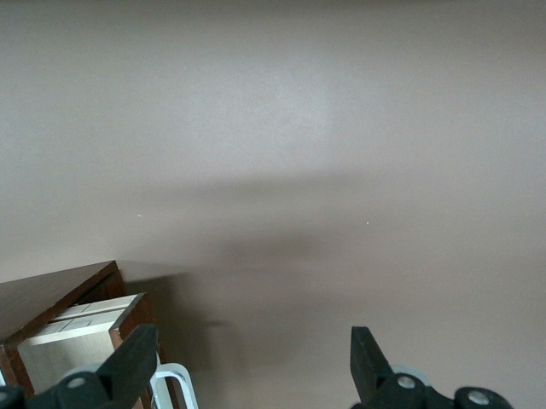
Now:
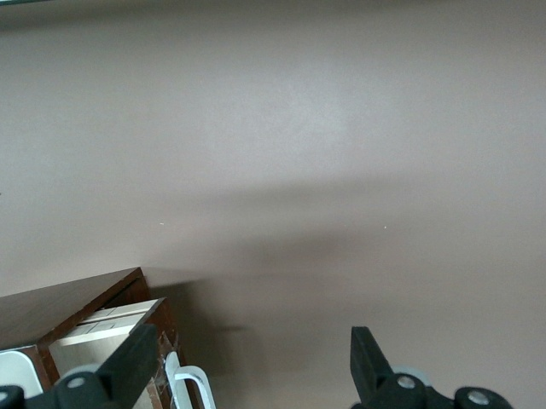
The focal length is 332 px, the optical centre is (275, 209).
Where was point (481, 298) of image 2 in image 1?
[455, 292]
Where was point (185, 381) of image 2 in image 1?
[166, 379]
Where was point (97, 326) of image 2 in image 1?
[72, 324]
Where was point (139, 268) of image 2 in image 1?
[114, 262]
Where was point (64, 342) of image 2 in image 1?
[34, 341]
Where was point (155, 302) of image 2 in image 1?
[134, 297]
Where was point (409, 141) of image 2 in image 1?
[394, 139]
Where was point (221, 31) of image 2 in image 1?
[207, 16]
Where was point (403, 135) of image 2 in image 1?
[388, 132]
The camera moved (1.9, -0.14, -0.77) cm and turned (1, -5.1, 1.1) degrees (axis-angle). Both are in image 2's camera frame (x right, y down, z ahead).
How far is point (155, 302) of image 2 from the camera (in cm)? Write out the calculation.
Same point in image 1: (134, 297)
Lens distortion: small
With the camera's turn undone = (134, 297) rotated by (-1, 5.1, -1.1) degrees = (169, 303)
Parallax in x = 169 − 155 = 14 px
Pixels from centre = 169 − 275 = -106 px
Depth = (focal length × move right − pixels from centre × move ahead) ÷ parallax = (332 × 1.9 − (-106) × (-0.77)) ÷ 14 = (630.8 − 81.62) ÷ 14 = 549.18 ÷ 14 = 39.2 cm
